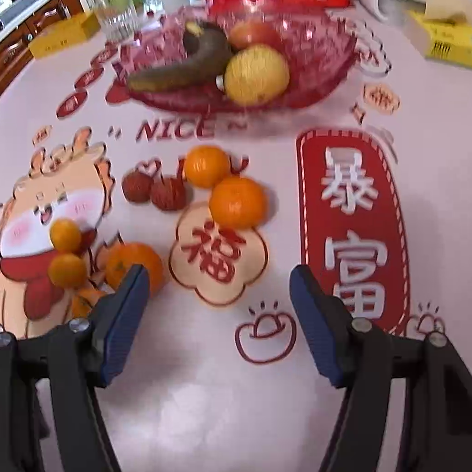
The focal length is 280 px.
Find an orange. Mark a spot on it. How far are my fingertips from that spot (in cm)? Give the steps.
Where the fingertips would meet: pixel (221, 273), depth ≈ 12.9 cm
Orange: pixel (237, 204), depth ≈ 20.7 cm
Ahead = object depth - fingertip depth = 20.7 - 12.9 = 7.8 cm
Right of the fingertips ≈ 1.2 cm
Down from the fingertips ≈ -3.0 cm
Straight-line distance = sqrt(ahead^2 + right^2 + down^2) = sqrt(7.8^2 + 1.2^2 + (-3.0)^2) = 8.4 cm
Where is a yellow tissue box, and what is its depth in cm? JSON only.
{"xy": [74, 30], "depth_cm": 48.7}
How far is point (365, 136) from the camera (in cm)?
26.1
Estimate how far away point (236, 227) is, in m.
0.211
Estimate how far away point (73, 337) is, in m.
0.067
